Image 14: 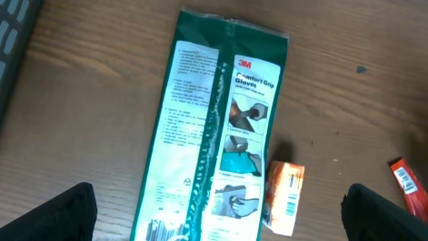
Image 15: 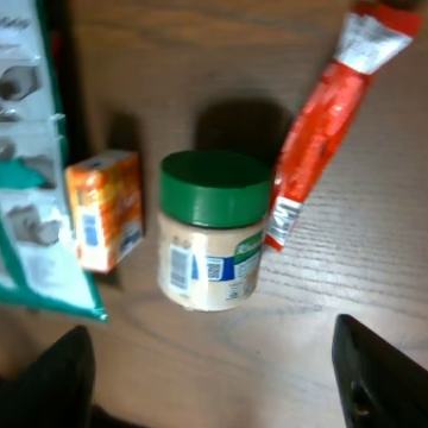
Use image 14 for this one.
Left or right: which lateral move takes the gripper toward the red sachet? right
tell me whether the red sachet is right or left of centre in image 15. right
